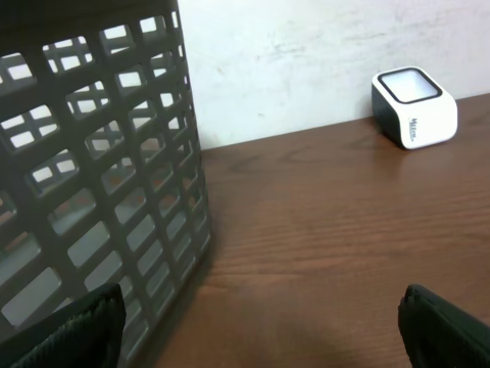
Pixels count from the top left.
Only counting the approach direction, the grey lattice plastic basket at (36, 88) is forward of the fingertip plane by 8.1 centimeters.
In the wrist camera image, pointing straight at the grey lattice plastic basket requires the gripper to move up.
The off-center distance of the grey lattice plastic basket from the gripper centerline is 10.0 centimeters left.
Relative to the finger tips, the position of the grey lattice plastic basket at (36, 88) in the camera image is higher.
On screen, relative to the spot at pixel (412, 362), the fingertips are higher.
